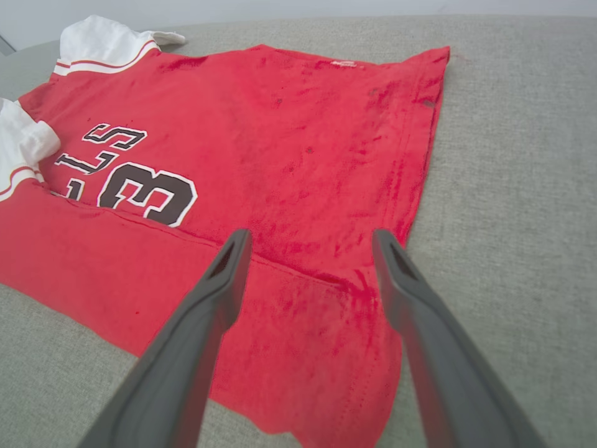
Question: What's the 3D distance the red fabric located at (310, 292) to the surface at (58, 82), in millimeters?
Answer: 394 millimeters.

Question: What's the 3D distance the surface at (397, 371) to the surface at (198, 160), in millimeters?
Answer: 186 millimeters.

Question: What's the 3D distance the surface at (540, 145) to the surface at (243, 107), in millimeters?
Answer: 204 millimeters.

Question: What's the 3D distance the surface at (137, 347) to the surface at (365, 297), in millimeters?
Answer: 126 millimeters.

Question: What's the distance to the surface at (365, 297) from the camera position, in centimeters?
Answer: 14.7 centimeters.

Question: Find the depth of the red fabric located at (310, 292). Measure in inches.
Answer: 6.1 inches.

